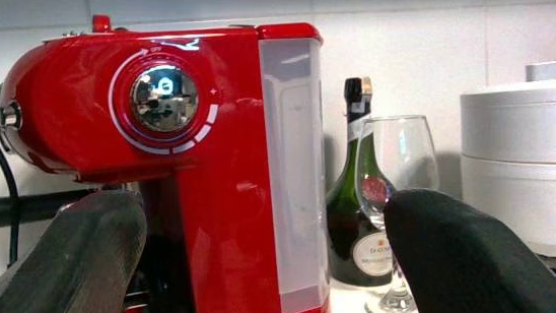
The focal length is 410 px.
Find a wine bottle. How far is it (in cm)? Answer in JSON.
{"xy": [358, 249], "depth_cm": 44.8}
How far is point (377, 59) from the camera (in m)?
0.56
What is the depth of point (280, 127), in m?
0.30
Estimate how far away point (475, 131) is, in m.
0.43
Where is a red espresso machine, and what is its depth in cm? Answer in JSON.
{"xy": [205, 117], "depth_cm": 28.0}
